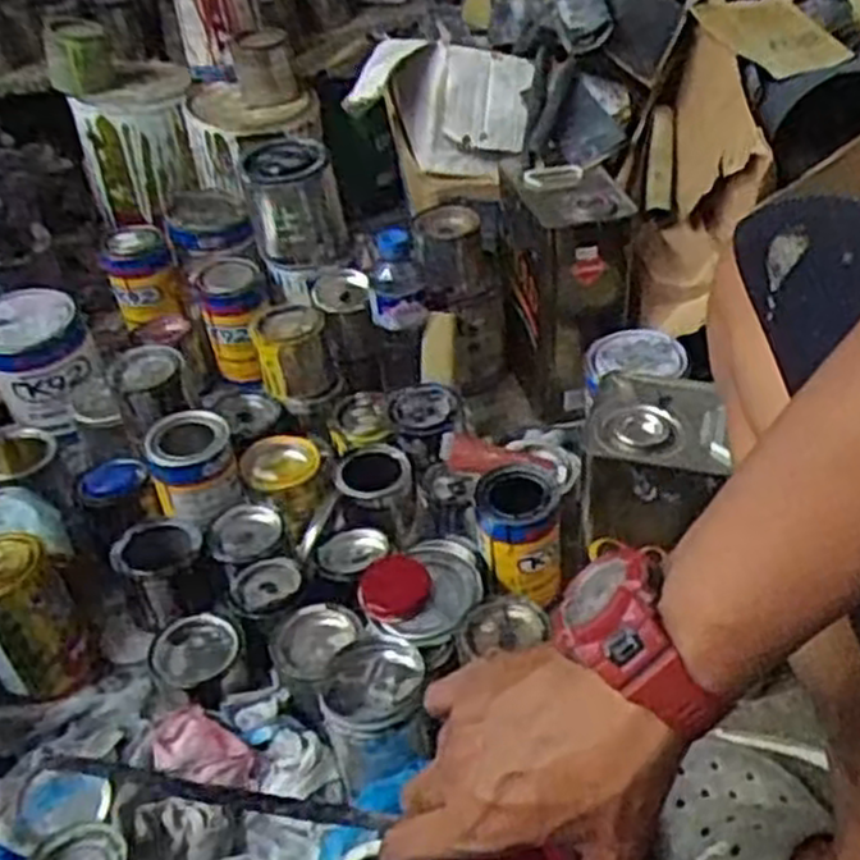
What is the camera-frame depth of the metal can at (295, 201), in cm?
108.4
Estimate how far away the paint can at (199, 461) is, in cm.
89.4
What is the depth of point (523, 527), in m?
0.835
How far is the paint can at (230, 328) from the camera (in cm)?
110.5
